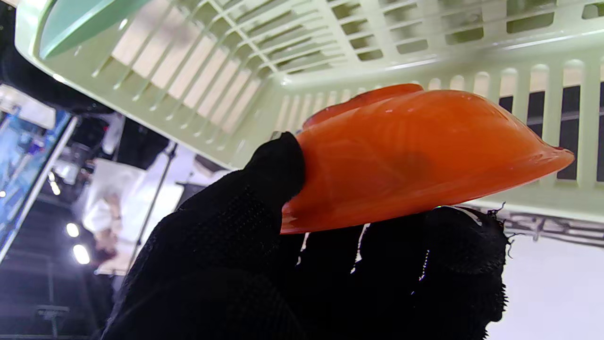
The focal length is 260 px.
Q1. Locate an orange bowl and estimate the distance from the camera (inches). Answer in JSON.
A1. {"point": [415, 146], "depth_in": 3}

